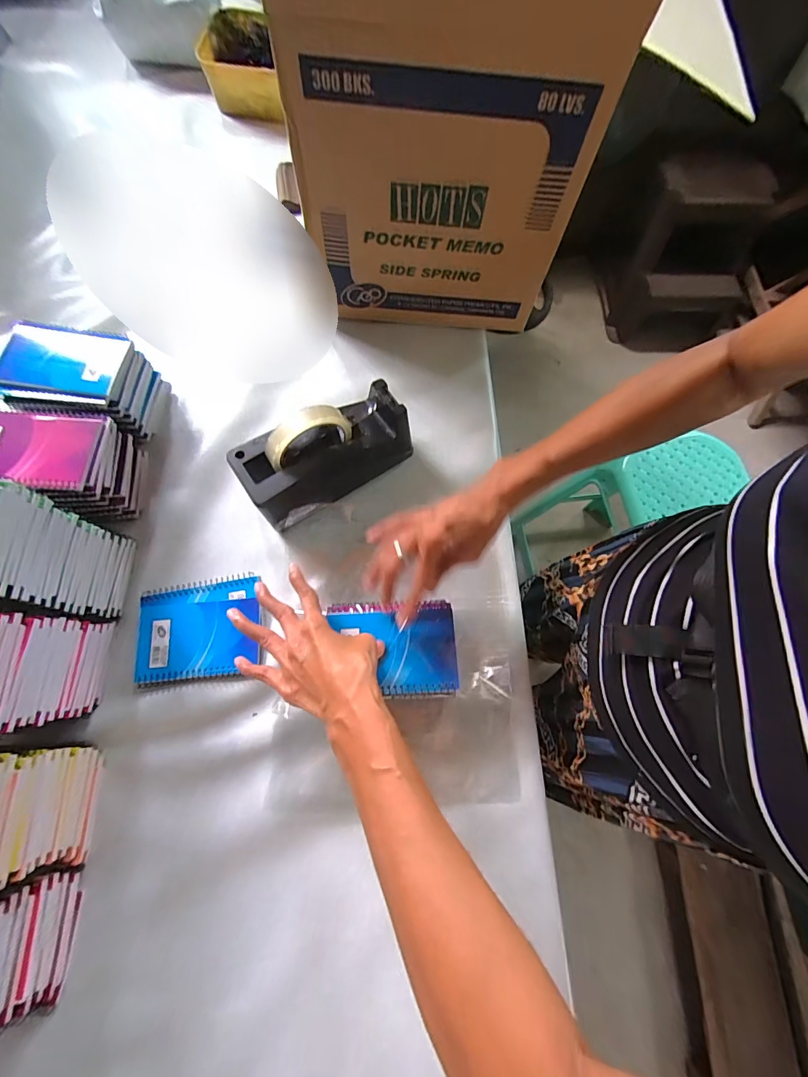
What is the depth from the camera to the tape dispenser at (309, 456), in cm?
46.5
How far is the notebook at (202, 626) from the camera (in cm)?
45.2
